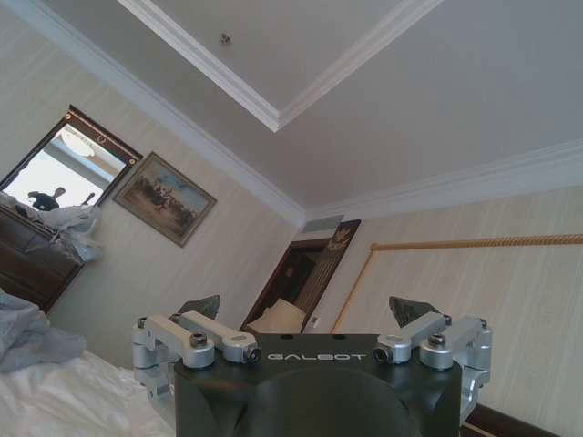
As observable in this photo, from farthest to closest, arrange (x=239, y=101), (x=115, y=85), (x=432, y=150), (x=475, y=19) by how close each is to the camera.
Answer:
(x=115, y=85) > (x=239, y=101) > (x=432, y=150) > (x=475, y=19)

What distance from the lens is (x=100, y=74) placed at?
132.05 inches

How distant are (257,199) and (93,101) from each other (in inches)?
72.21

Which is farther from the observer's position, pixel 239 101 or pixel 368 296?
pixel 239 101

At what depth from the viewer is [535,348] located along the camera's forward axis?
1.34 metres

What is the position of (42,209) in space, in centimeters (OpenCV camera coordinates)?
(-209.4, -9.4, 301.7)

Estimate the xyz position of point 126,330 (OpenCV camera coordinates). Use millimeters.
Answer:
(-1475, 997, 3236)

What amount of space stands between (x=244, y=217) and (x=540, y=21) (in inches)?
116.44

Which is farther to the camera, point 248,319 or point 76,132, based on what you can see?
point 248,319

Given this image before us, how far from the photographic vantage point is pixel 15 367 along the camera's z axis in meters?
0.93

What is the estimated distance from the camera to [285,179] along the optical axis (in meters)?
3.72

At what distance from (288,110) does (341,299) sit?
151.3 centimetres

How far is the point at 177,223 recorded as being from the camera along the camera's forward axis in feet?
11.58

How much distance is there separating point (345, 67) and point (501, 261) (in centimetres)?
136.7

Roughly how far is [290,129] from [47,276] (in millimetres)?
2152

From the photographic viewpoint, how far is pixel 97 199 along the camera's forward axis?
321.2cm

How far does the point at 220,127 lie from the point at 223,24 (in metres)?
1.15

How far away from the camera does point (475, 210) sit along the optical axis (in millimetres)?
2044

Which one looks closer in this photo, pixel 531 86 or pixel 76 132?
pixel 531 86

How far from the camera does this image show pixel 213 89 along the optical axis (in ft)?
9.59

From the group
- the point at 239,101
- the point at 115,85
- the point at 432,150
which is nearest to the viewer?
the point at 432,150

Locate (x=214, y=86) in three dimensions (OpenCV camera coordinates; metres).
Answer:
(-0.592, -1.083, 2.874)

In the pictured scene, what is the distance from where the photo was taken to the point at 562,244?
59.14 inches
